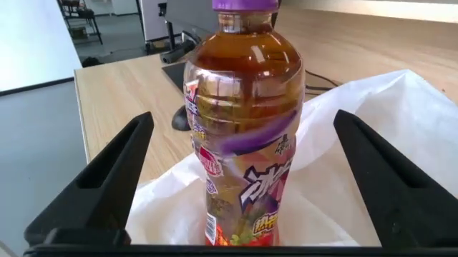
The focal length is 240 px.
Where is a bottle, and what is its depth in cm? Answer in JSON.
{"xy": [242, 129], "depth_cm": 10.1}
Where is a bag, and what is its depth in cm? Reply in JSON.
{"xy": [386, 129], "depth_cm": 21.1}
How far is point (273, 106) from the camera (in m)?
0.098
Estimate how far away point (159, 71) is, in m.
0.602
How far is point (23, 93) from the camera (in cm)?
272.5
